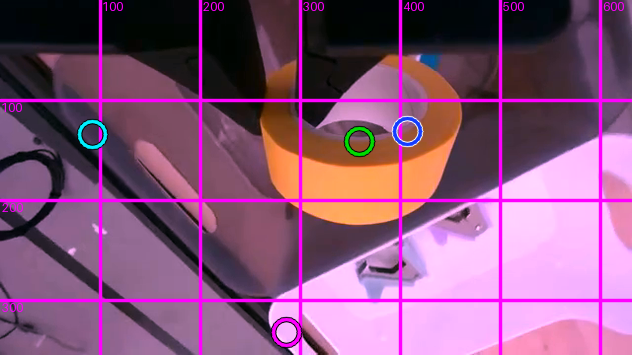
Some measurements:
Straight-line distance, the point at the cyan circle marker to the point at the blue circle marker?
14.8 cm
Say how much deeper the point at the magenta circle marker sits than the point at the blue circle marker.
10.0 cm
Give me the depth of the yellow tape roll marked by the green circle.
7.9 cm
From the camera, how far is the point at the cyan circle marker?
15.1 cm
